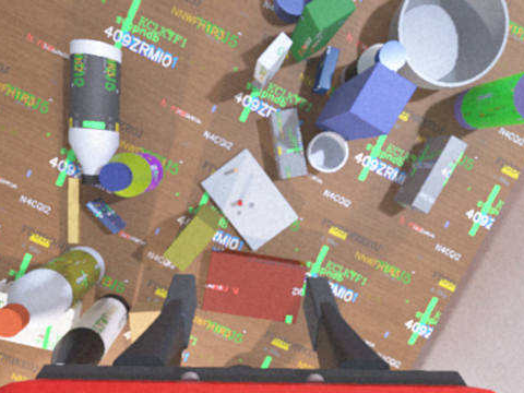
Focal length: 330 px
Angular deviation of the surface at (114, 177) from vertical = 90°
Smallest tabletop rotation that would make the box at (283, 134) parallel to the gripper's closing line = 78°
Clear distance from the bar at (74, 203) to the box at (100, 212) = 2.2 cm
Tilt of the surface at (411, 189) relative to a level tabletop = 90°
